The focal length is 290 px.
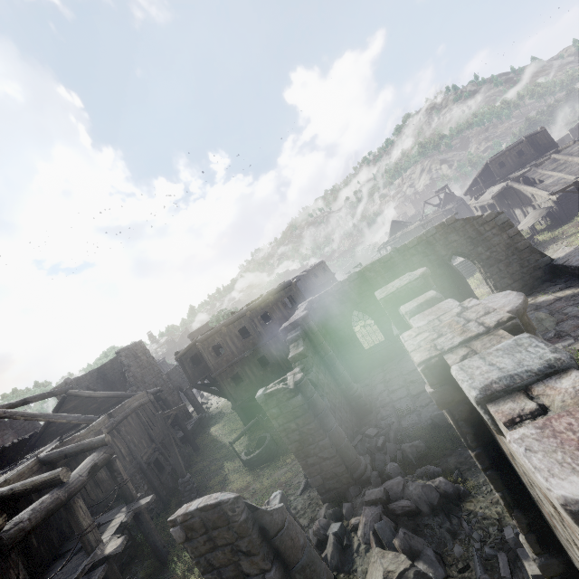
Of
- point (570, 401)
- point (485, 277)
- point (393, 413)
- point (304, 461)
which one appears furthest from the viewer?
point (485, 277)

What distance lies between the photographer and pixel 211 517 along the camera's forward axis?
15.8 feet

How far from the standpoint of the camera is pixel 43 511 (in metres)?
7.77

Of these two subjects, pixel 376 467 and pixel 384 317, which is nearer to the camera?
pixel 376 467

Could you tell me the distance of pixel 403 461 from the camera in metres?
10.0

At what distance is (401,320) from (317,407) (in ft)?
13.1

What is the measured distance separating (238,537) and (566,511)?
4.91 m

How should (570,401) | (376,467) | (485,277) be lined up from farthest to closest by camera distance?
(485,277)
(376,467)
(570,401)

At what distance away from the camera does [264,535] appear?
16.4ft

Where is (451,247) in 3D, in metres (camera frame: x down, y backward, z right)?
(-2.48, -17.06, 9.57)

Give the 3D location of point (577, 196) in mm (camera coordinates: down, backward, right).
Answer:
(-8979, -28031, 27900)

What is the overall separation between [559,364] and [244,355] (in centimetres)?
2118

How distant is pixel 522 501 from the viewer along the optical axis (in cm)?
375

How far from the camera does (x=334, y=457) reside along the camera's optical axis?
929cm

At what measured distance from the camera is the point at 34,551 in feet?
29.9

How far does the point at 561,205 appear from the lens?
93.1 ft

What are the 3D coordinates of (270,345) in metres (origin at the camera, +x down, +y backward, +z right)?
(4.43, -23.03, -1.55)

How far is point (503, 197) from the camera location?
35.6 metres

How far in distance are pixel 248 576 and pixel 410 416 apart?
972 centimetres

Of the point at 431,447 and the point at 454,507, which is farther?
the point at 431,447

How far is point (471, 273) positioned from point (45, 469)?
3462 centimetres

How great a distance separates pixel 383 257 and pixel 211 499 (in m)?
15.7
